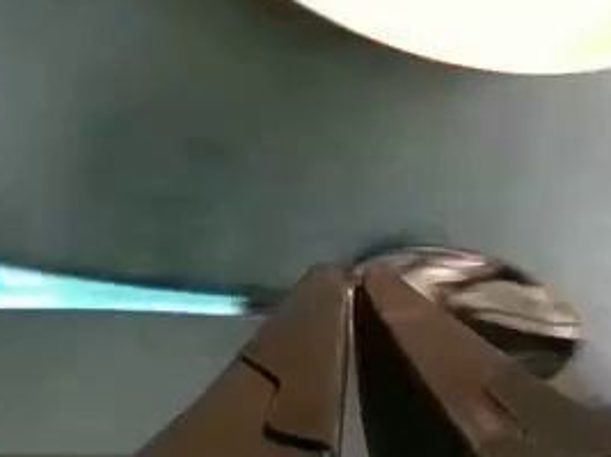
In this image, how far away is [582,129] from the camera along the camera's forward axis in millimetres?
224

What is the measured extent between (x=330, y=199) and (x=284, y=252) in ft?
0.06

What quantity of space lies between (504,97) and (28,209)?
0.435 ft

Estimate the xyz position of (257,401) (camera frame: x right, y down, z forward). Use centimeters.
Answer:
(-0.4, 1.5, 6.8)

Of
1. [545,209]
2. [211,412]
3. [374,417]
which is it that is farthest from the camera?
[545,209]

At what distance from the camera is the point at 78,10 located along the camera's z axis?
0.17 metres

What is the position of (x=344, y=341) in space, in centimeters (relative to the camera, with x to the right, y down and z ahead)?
(0.4, 1.2, 8.2)

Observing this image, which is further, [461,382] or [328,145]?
[328,145]

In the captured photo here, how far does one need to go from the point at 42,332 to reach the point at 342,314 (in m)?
0.11

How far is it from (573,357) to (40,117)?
0.558 feet

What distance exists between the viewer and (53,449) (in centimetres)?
18.3

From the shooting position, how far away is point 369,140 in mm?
201

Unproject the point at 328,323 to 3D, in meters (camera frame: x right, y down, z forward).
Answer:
(0.002, 0.010, 0.084)

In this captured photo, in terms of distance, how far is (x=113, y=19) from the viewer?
17.5cm

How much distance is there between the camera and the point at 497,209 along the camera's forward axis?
0.712 ft

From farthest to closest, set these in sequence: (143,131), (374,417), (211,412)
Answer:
(143,131), (374,417), (211,412)

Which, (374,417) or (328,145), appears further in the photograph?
(328,145)

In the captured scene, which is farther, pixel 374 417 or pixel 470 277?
pixel 470 277

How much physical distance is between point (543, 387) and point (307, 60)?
5.35 inches

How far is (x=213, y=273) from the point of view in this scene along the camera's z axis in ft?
0.63

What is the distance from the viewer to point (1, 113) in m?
0.17

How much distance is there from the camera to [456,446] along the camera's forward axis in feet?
0.21
